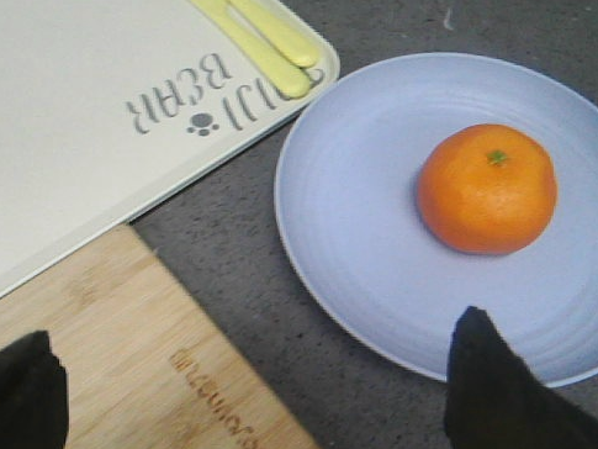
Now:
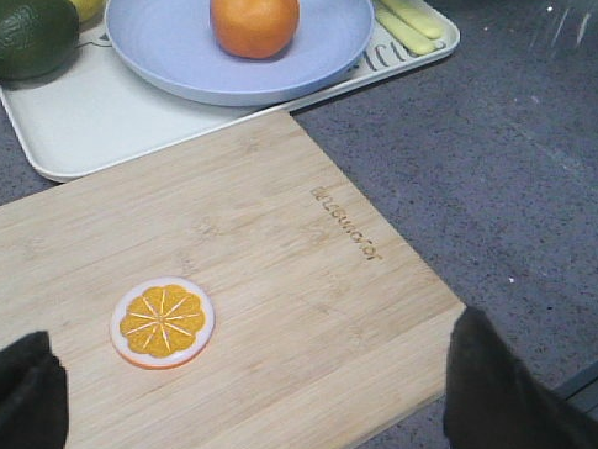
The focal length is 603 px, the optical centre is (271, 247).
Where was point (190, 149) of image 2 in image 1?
[5, 315]
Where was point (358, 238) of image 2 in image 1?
[235, 427]
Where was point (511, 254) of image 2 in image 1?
[423, 400]
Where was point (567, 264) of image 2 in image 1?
hidden
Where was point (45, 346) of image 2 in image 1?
on the gripper
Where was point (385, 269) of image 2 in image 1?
out of view
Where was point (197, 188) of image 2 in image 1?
hidden
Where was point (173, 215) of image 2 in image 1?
out of view
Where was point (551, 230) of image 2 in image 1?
hidden
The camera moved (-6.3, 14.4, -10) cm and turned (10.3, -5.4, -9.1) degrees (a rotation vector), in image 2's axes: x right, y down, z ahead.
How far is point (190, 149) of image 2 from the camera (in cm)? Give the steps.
Same point in image 1: (5, 315)
Lens distortion: small
Without the rotation = (5, 315) rotated by (-10.3, 5.4, 9.1) degrees = (48, 384)
Shift in y = 384 - 149 = 235 px
Pixels from centre = 384 - 247 = 137 px
Depth = (focal length * move down - pixels from centre * move ahead) / shift = (603 * 14.4 - 137 * (-10)) / 235 = (8683.2 - (-1370)) / 235 = 10053.2 / 235 = 42.8 cm
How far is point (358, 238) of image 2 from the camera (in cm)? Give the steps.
Same point in image 1: (235, 427)
Lens distortion: small
Without the rotation = (235, 427) rotated by (-10.3, 5.4, 9.1) degrees = (252, 548)
Shift in y = 548 - 238 = 310 px
Pixels from centre = 548 - 247 = 301 px
Depth = (focal length * move down - pixels from centre * move ahead) / shift = (603 * 14.4 - 301 * (-10)) / 310 = (8683.2 - (-3010)) / 310 = 11693.2 / 310 = 37.7 cm
